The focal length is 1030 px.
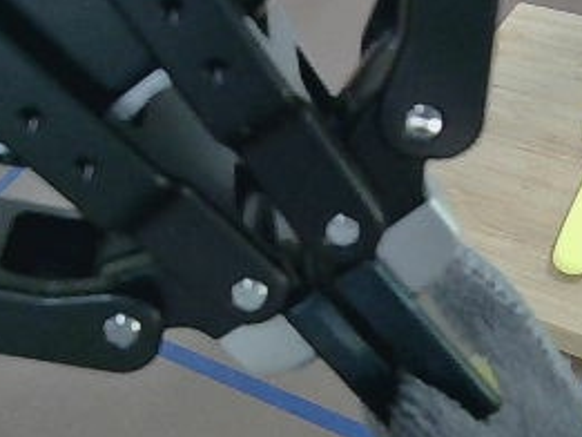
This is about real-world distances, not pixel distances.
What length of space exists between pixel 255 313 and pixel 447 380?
3.5 cm

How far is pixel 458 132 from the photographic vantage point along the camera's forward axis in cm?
13.5

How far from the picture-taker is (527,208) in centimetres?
54.8

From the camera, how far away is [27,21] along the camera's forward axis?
12.1 cm

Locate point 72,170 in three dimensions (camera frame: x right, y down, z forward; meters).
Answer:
(-0.027, -0.006, 0.129)

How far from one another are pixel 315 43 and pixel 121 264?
583mm

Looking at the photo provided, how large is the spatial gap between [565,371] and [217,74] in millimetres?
97

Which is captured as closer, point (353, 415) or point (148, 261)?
point (148, 261)

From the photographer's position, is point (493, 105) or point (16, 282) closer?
point (16, 282)

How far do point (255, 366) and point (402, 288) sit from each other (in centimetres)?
2.6

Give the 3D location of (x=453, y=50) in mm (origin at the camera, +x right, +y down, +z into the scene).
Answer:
(20, -21, 130)

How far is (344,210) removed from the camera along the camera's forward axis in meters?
0.14

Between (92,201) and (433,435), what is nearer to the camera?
(92,201)

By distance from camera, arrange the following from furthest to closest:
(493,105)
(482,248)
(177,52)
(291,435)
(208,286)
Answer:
1. (493,105)
2. (482,248)
3. (291,435)
4. (208,286)
5. (177,52)

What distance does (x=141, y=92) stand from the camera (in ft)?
0.43

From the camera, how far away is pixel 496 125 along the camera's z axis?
1.967 ft

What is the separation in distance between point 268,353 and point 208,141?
0.04 m

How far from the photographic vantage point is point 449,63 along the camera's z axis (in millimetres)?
131

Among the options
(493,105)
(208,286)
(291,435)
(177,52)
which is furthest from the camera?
(493,105)

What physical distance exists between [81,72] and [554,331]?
0.40 meters

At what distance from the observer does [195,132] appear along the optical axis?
13.9 cm

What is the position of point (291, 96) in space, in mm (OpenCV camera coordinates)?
(0, -15, 127)

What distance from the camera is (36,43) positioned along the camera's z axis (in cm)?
12.3
